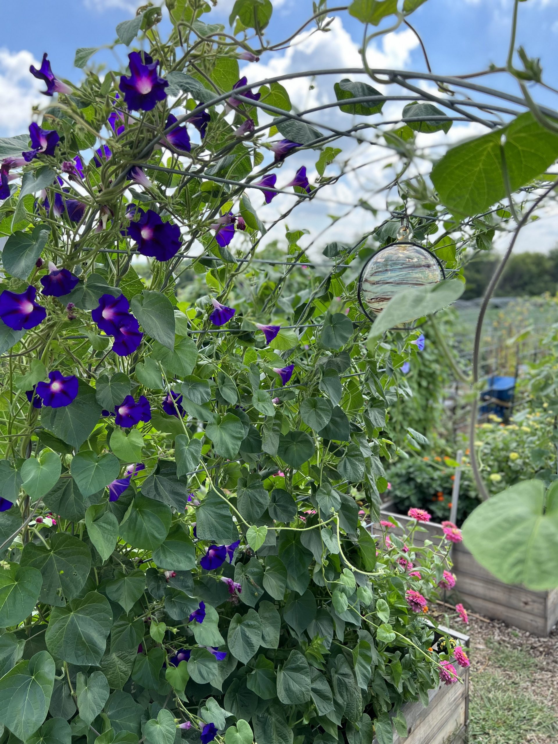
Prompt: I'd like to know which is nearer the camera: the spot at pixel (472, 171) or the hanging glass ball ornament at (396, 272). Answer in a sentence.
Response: In this photo, of the spot at pixel (472, 171) and the hanging glass ball ornament at (396, 272), the one closer to the camera is the spot at pixel (472, 171).

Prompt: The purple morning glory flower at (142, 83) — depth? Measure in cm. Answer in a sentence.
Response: The purple morning glory flower at (142, 83) has a depth from the camera of 73.4 cm.

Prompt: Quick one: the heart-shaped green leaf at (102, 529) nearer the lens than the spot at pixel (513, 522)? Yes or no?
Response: no

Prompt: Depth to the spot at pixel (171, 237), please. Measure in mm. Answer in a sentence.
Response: The range from the camera to the spot at pixel (171, 237) is 839 mm.

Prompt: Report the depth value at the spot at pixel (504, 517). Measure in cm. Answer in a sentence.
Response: Measured from the camera, the spot at pixel (504, 517) is 55.8 cm away.

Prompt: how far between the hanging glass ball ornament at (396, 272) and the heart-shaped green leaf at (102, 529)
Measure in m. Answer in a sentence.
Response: As the crow flies, the hanging glass ball ornament at (396, 272) to the heart-shaped green leaf at (102, 529) is 0.465 m.

